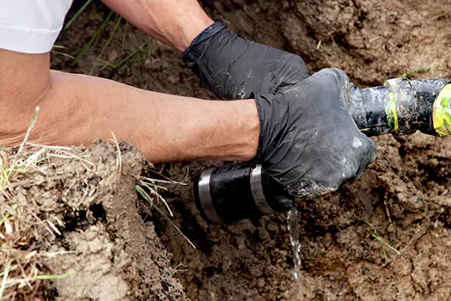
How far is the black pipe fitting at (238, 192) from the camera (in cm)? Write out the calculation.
Endpoints: (195, 202), (281, 186)
Physical size ≈ 30.0 cm
Apparent size = √((281 − 195)² + (202 − 186)²) = 87 px
Focal length ≈ 570 px
Distance from the camera = focal length × physical size / apparent size = 570 × 30.0 / 87 = 196.6 cm
